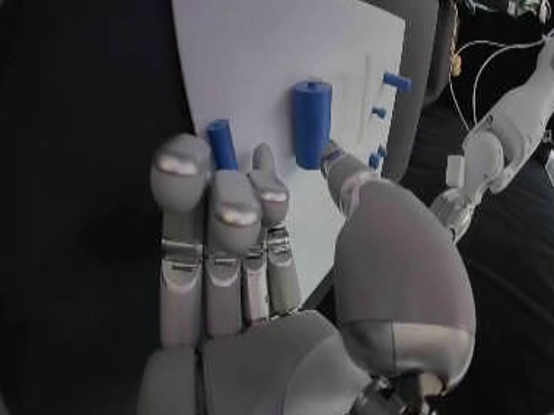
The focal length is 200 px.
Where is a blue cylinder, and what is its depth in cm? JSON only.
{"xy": [311, 102], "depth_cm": 14.2}
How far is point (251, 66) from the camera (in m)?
0.12
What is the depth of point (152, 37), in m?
0.07
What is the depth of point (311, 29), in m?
0.14
